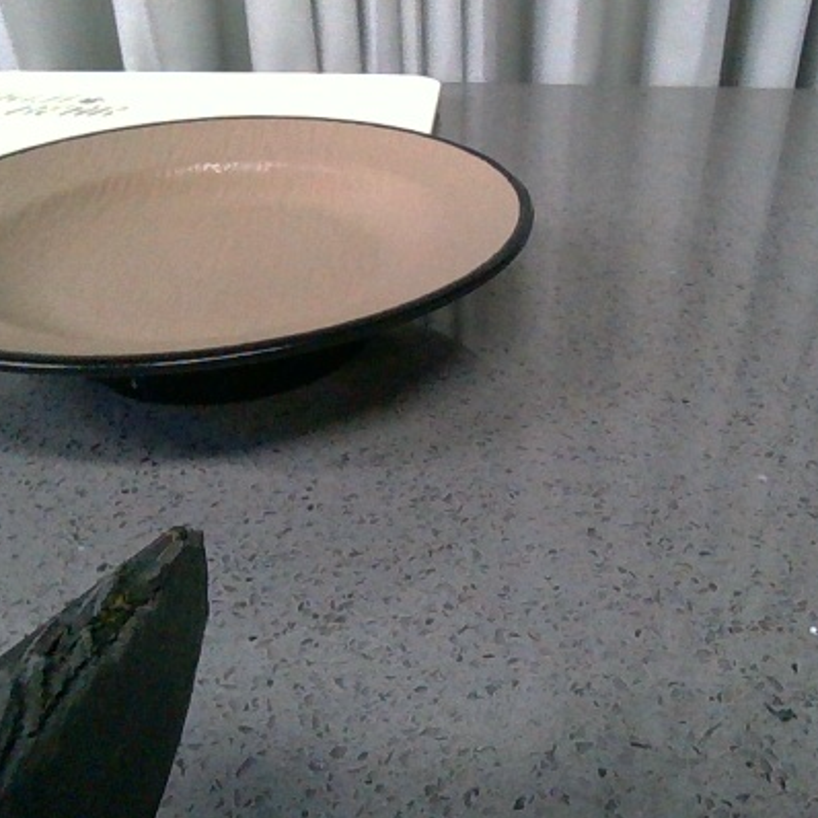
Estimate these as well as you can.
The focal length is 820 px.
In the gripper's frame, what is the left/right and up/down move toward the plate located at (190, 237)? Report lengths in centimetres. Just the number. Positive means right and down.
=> (-11.6, 5.0)
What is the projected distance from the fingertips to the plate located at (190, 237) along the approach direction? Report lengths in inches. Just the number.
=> 9.4
